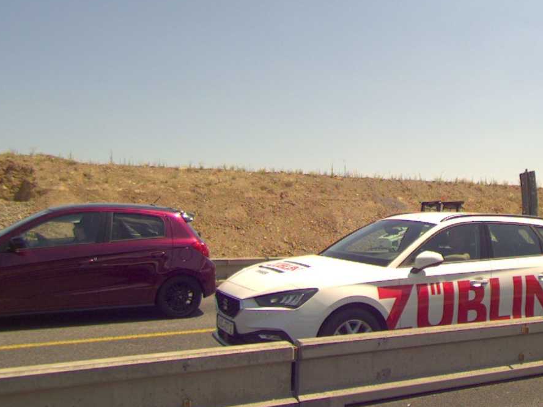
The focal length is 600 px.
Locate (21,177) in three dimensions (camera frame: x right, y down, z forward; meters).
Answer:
(-14.56, -1.46, 38.60)

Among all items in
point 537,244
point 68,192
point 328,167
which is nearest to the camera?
point 537,244

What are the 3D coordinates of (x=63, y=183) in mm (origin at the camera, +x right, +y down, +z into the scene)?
(-12054, -1118, 38116)

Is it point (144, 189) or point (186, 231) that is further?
point (144, 189)

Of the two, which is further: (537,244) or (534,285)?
(537,244)

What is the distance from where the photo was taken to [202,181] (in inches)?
1635

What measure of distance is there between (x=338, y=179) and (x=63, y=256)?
39.6m

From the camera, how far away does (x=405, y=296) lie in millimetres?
5373

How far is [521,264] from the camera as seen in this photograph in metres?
5.87

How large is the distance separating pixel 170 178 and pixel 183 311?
3329 cm

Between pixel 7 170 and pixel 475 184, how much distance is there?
35788 mm

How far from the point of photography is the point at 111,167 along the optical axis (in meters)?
40.9

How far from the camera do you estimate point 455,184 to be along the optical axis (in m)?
50.5

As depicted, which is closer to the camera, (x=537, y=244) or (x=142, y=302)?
(x=537, y=244)

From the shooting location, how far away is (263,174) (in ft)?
146

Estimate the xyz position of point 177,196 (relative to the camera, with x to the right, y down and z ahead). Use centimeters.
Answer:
(-578, -42, 3958)

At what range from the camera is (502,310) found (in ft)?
19.1

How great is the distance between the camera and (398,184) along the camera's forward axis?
4836cm

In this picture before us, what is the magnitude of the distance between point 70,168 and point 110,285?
109ft

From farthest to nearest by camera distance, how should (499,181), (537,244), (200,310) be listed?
1. (499,181)
2. (200,310)
3. (537,244)

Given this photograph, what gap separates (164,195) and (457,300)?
3471 cm

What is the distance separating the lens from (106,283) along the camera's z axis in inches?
312

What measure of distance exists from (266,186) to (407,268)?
123 ft
